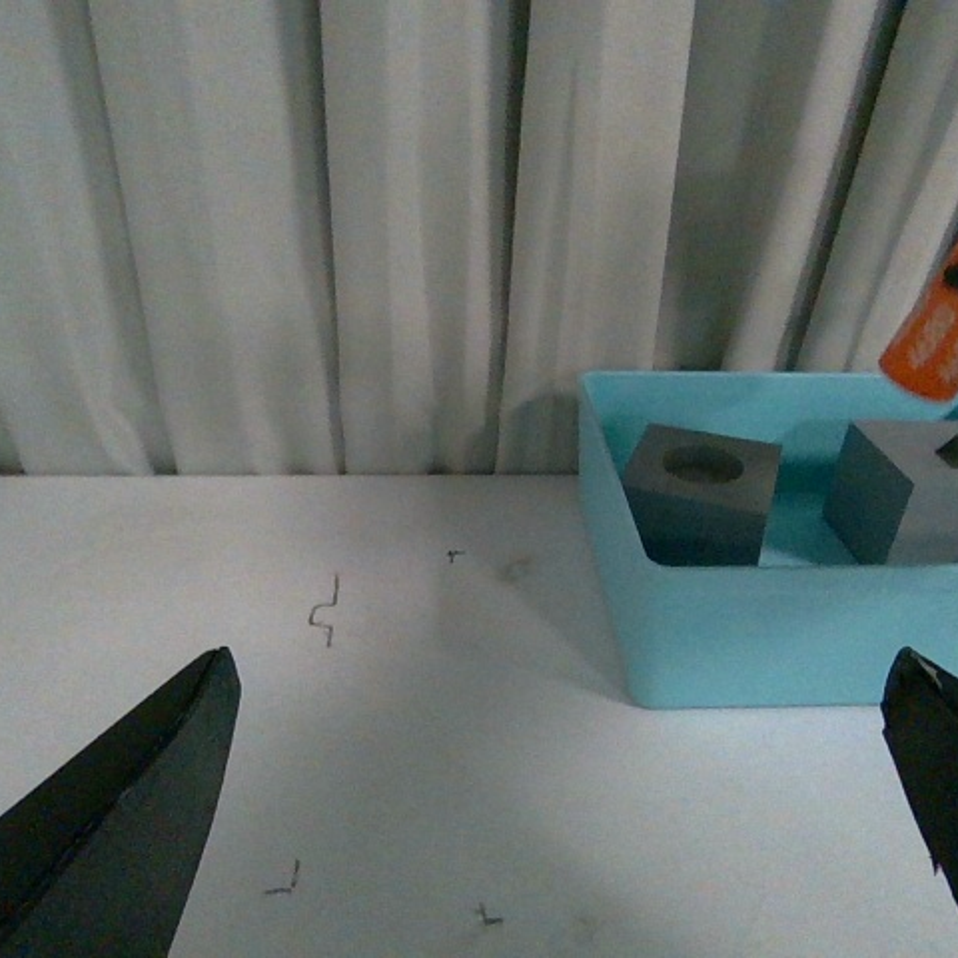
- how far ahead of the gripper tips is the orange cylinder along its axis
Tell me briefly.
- Close to 26.1cm.
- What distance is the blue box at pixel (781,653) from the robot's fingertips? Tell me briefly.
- The blue box is 34.5cm away.
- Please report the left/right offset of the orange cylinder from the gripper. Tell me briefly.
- 20.5cm to the right, more or less.
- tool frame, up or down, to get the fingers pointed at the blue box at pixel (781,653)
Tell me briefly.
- The gripper should go down.
